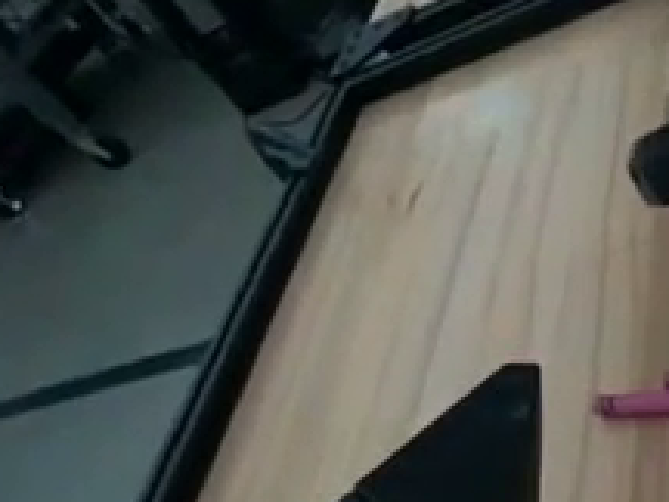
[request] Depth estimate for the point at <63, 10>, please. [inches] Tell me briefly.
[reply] Approximately 153.5 inches.
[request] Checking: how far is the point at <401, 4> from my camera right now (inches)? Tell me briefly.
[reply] The camera is 31.1 inches from the point at <401, 4>.
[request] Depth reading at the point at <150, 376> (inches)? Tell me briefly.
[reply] Close to 99.4 inches.
